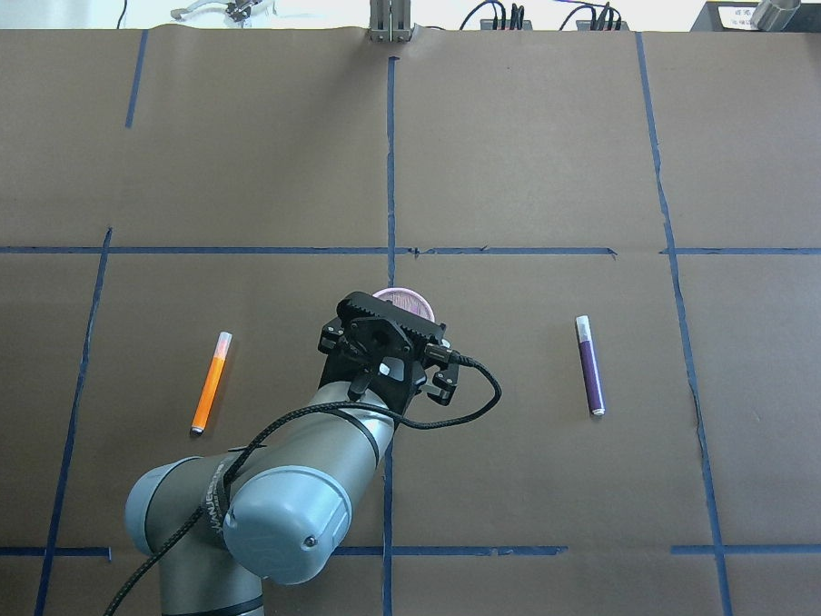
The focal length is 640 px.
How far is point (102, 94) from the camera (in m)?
0.987
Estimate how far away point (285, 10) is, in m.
1.190
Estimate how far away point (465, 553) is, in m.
0.759
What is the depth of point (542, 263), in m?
0.892
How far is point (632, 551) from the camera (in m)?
0.760
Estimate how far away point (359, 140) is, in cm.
96.7
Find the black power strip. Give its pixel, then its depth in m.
(499, 21), 1.128 m
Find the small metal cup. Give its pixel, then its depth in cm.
(773, 15), 107.5 cm
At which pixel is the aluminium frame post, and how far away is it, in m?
(390, 20), 0.993 m
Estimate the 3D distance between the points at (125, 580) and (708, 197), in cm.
93.2
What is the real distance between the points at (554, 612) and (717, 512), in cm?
23.7
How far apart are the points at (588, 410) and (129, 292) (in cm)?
63.5
